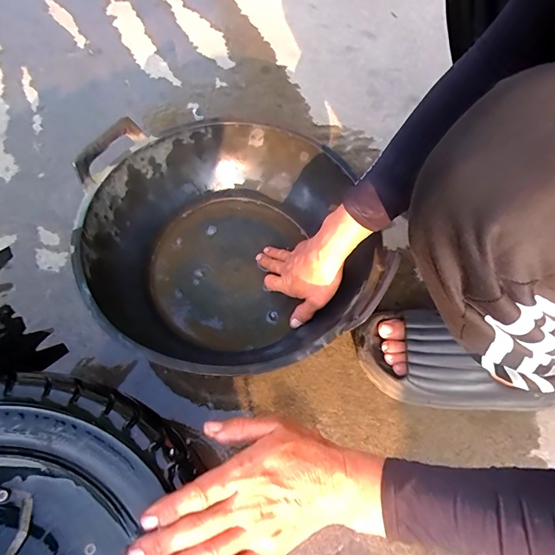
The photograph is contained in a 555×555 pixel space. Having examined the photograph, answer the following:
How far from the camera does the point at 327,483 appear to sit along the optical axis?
1.017ft

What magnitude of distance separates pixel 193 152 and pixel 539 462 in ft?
2.129

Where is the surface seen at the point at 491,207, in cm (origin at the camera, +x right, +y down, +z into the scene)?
(10.3, -3.4, 18.2)

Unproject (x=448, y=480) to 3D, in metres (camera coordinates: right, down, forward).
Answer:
(0.133, 0.158, 0.293)

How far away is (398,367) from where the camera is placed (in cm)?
51.7

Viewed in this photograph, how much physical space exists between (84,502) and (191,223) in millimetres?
413

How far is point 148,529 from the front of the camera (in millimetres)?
283

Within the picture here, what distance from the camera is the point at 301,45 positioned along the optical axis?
2.828 ft

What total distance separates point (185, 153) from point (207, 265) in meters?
0.174

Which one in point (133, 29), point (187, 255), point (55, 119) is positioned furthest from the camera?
point (133, 29)

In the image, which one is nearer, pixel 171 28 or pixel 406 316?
pixel 406 316

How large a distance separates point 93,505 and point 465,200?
0.347 metres

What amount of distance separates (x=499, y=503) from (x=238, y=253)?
0.452m

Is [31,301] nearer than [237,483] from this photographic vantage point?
No

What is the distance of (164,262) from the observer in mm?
570

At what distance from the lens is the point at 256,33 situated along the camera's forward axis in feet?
2.905

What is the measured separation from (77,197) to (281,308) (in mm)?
395

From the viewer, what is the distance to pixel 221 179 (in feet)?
2.025

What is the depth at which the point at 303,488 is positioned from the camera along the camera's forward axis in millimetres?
306

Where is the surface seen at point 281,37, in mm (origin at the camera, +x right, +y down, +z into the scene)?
(9, -558, 877)

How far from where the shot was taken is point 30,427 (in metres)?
0.301

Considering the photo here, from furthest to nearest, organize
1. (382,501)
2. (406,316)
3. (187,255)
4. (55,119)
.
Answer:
(55,119) > (187,255) > (406,316) > (382,501)

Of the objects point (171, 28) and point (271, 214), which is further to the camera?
point (171, 28)
